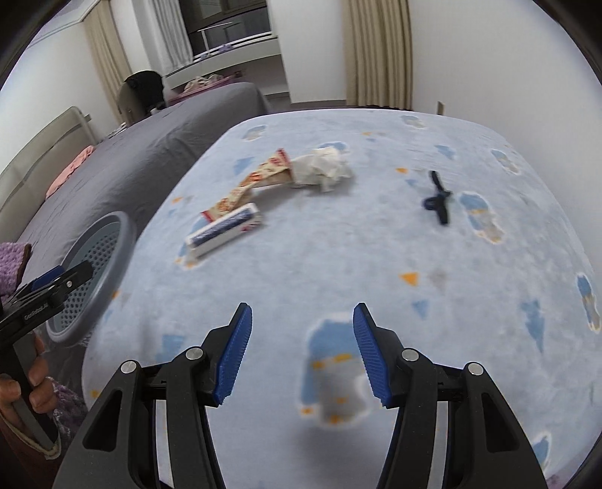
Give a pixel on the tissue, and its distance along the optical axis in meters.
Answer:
(324, 170), 0.244 meters

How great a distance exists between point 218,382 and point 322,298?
0.432ft

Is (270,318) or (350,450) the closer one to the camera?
(350,450)

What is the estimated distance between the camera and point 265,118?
49.8 cm

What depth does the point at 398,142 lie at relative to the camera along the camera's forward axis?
0.337 meters

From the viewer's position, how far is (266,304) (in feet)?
0.637

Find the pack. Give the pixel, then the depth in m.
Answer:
(223,230), 0.240 m

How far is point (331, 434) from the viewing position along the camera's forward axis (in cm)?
12.3

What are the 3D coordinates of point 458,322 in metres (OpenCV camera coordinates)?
(0.128, 0.054, 0.153)

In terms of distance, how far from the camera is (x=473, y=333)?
0.474ft

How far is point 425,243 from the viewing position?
0.206 m

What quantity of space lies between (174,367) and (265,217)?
0.701ft

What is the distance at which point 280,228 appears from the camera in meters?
0.247

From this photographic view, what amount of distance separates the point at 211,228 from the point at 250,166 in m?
0.156

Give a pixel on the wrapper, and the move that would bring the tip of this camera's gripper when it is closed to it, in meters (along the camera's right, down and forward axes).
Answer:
(256, 179), offset (-0.053, -0.124, 0.120)

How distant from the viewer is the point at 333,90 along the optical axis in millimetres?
1619

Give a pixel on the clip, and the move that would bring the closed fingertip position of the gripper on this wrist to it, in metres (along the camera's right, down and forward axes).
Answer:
[436, 197], offset (0.153, -0.105, 0.098)

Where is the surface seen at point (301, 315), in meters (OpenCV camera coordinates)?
(-0.001, 0.047, 0.184)

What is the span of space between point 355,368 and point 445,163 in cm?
32.1

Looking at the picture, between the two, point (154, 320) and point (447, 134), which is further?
point (447, 134)

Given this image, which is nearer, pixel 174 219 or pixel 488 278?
pixel 488 278
